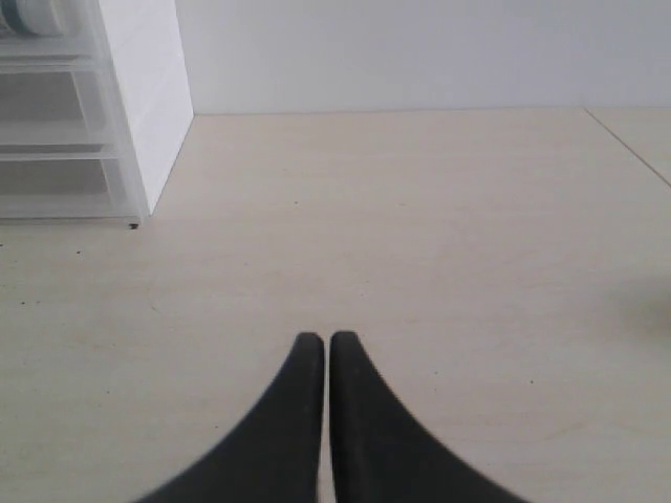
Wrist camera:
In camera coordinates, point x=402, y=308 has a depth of 380mm.
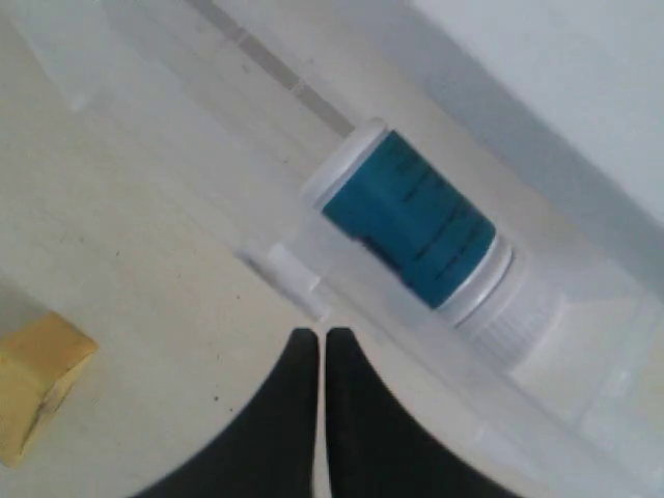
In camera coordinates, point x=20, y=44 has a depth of 312mm.
